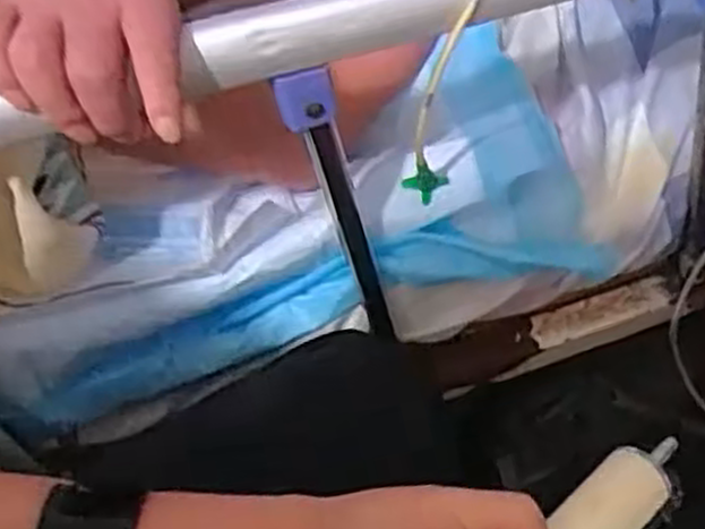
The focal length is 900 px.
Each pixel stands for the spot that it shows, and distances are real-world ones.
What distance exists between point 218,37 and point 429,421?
370mm

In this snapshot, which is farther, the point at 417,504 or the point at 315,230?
the point at 315,230

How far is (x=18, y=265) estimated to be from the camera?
0.56m

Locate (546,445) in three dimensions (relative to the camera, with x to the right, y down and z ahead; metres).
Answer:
(0.157, 0.147, 0.712)

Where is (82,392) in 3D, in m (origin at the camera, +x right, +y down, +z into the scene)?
(-0.164, 0.080, 0.597)

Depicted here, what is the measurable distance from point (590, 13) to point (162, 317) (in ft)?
1.23

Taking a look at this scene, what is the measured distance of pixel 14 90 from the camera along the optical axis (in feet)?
1.43

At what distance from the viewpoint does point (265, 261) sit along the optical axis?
21.92 inches

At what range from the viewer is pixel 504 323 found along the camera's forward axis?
684 mm

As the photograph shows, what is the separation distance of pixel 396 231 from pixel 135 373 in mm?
187

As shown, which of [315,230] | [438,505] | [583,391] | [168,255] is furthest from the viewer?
[583,391]

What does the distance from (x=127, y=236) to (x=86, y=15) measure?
0.660ft

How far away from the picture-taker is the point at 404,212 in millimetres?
589

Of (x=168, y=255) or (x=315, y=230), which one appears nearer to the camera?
(x=315, y=230)

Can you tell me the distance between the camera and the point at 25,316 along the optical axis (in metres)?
0.56

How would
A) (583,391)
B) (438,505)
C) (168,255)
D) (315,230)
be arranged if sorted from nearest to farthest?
(438,505) → (315,230) → (168,255) → (583,391)

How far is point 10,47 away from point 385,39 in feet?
0.54

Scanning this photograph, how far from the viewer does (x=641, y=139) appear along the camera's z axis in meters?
0.68

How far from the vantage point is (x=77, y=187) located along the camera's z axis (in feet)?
1.93

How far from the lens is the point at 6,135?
449mm

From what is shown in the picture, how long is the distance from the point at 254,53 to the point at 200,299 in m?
0.17

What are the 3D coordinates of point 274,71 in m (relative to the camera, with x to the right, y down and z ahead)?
(-0.035, -0.093, 0.457)

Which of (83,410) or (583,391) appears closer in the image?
(83,410)
